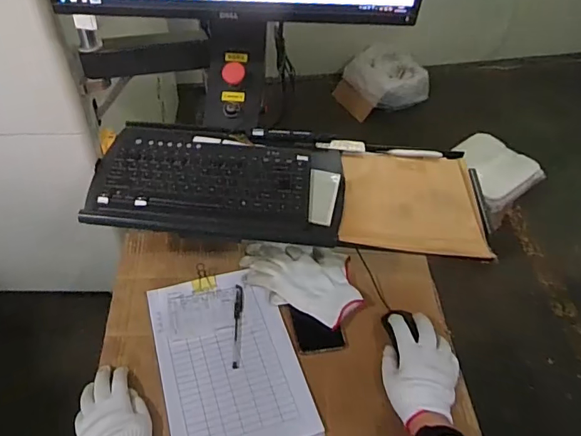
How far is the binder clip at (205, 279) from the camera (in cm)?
82.6
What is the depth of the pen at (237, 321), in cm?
77.1
